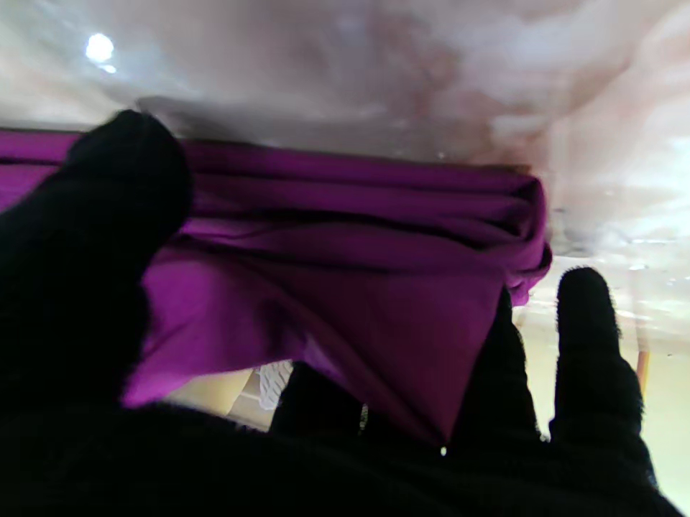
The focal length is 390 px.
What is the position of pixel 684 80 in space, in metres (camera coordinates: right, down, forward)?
(0.048, -0.025, 0.050)

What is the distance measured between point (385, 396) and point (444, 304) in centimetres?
2.6

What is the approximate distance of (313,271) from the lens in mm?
104

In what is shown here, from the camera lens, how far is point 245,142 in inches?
3.94

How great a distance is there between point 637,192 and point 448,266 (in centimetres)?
4.6

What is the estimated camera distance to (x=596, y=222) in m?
0.102

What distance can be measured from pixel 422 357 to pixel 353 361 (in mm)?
17

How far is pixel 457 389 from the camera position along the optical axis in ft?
0.290

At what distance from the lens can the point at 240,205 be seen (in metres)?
0.108

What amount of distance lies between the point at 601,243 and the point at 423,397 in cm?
8.0

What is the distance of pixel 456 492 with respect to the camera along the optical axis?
0.201ft

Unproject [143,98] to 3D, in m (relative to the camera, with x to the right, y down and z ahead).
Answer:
(-0.044, -0.035, 0.091)

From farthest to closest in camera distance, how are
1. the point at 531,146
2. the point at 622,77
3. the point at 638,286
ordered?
the point at 638,286 → the point at 531,146 → the point at 622,77

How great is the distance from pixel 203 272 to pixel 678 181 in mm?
115

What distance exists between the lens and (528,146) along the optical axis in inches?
2.95

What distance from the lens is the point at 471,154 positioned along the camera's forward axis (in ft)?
0.269

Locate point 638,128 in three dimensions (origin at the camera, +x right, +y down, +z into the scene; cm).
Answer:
(5.1, -2.3, 6.2)

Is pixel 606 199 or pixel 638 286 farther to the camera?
pixel 638 286

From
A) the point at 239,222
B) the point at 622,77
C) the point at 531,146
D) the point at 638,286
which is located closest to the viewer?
the point at 622,77

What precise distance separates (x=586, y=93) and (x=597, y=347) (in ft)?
0.270

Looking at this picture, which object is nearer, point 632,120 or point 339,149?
point 632,120

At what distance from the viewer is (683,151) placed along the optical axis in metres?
0.064

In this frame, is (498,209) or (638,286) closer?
(498,209)
